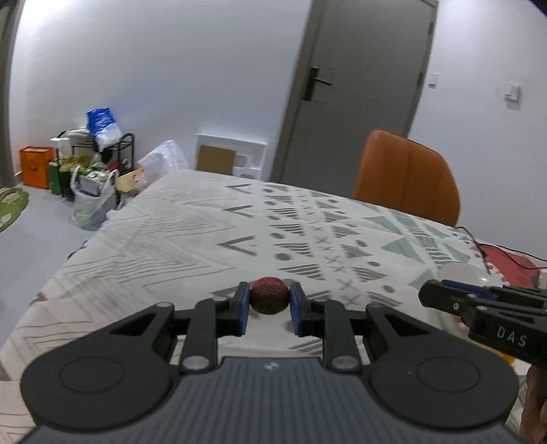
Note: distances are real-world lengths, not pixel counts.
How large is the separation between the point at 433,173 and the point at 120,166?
1801 mm

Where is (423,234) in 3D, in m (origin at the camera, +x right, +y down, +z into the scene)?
(0.308, 0.012, 0.449)

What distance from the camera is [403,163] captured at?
759 mm

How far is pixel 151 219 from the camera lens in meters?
0.305

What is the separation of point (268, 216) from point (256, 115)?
136.9 cm

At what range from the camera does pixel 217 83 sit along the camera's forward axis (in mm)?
1422

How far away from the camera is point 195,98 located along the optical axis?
4.801 feet

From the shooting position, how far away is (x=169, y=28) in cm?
118.6

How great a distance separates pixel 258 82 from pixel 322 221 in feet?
4.569

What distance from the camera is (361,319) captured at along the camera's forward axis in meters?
0.094

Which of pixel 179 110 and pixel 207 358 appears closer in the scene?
pixel 207 358

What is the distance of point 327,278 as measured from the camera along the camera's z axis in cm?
27.4

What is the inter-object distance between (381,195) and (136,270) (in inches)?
27.59

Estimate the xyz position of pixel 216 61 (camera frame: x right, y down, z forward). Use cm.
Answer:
(-34.8, -106.4, 134.5)

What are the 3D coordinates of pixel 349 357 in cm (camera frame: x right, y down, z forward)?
(2.2, 3.6, 6.2)

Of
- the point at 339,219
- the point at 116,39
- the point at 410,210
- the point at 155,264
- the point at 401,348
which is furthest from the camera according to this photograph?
the point at 116,39

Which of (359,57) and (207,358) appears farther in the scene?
(359,57)

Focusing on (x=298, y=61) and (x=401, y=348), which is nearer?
(x=401, y=348)

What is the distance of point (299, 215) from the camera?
40.0 cm

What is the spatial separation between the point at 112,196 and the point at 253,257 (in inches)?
58.84

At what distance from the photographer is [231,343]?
7.32 inches

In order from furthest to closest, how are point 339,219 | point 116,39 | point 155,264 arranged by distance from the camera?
point 116,39
point 339,219
point 155,264

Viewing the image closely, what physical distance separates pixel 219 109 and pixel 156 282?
1551mm
